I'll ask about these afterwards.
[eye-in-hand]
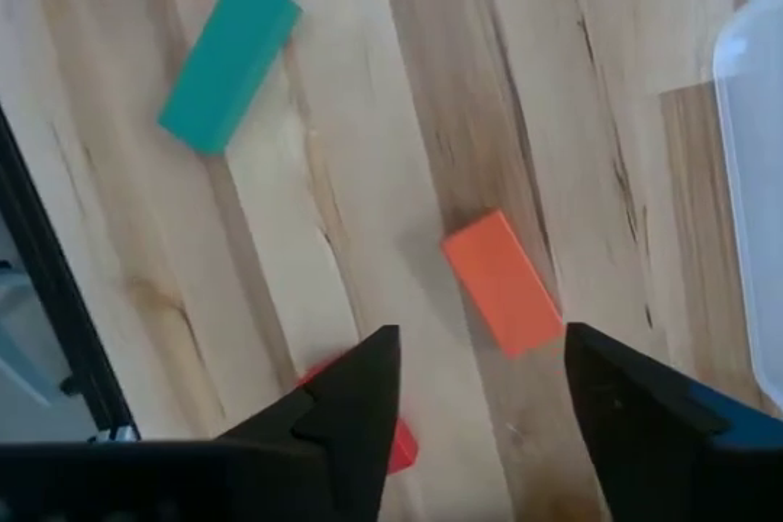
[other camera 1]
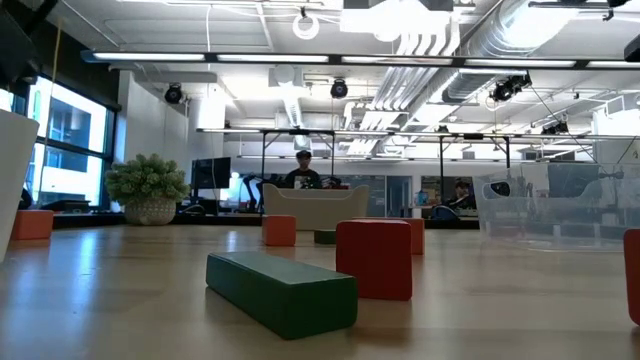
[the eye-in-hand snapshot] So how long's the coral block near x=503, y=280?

Estimated 62 mm.

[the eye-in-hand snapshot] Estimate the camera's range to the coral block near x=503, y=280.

It's 203 mm away.

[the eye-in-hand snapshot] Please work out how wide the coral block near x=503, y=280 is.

Somewhere near 29 mm.

